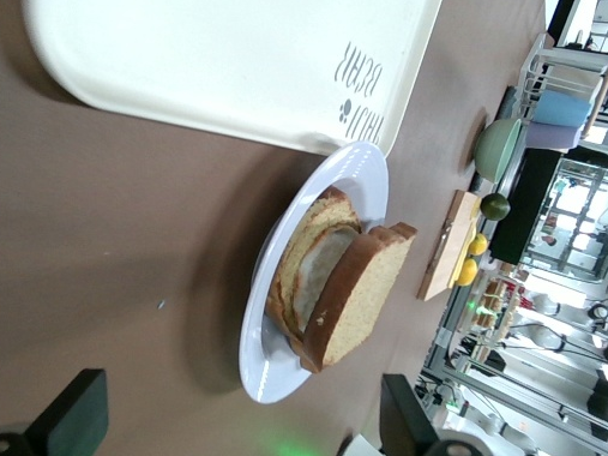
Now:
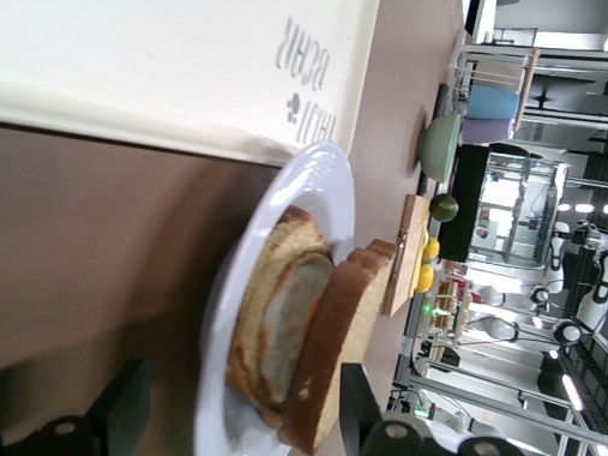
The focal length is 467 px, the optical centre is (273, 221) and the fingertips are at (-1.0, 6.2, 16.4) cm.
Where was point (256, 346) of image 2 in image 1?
[291, 285]
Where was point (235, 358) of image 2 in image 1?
[275, 291]
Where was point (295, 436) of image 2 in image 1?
[311, 353]
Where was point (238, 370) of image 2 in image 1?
[276, 301]
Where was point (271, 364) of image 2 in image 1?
[301, 301]
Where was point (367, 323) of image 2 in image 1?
[379, 283]
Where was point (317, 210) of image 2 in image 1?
[353, 193]
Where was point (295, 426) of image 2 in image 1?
[311, 344]
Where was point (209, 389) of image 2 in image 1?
[253, 309]
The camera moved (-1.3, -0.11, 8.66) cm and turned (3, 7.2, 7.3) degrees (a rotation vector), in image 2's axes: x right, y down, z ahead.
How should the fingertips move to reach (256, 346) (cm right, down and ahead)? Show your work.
In image 1: (291, 285)
Lens distortion: small
Without the rotation = (291, 285) rotated by (-3, -7.2, -7.3) degrees = (242, 311)
Disparity in y = 311 - 346 = -35 px
Pixels from centre = 311 - 221 = 90 px
Depth = (focal length * move down - pixels from centre * move ahead) / disparity = (467 * (-0.11) - 90 * 8.66) / (-35) = (-51.37 - 779.4) / (-35) = -830.77 / (-35) = 23.7 cm
Right of the camera = (x - centre x) * depth / focal length = (256 - 273) * 23.7 / 467 = -0.9 cm
Down from the camera = (y - centre y) * depth / focal length = (346 - 221) * 23.7 / 467 = 6.3 cm
Offset = (right, down, depth) - fingertips = (-0.9, 6.3, 23.7) - (-1.0, 6.2, 16.4) = (0.1, 0.1, 7.3) cm
Would closing now pinch that exact spot? no
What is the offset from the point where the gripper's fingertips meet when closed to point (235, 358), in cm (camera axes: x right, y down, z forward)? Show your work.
In image 1: (275, 291)
Lens distortion: small
Without the rotation = (275, 291) rotated by (-3, -7.2, -7.3) degrees = (227, 320)
Disparity in y = 320 - 358 = -38 px
Pixels from centre = 320 - 221 = 99 px
Depth = (focal length * move down - pixels from centre * move ahead) / disparity = (467 * (-0.11) - 99 * 8.66) / (-38) = (-51.37 - 857.34) / (-38) = -908.71 / (-38) = 23.9 cm
Right of the camera = (x - centre x) * depth / focal length = (235 - 273) * 23.9 / 467 = -1.9 cm
Down from the camera = (y - centre y) * depth / focal length = (358 - 221) * 23.9 / 467 = 7.0 cm
Offset = (right, down, depth) - fingertips = (-1.9, 7.0, 23.9) - (-1.0, 6.2, 16.4) = (-0.9, 0.8, 7.5) cm
Would closing now pinch that exact spot? no
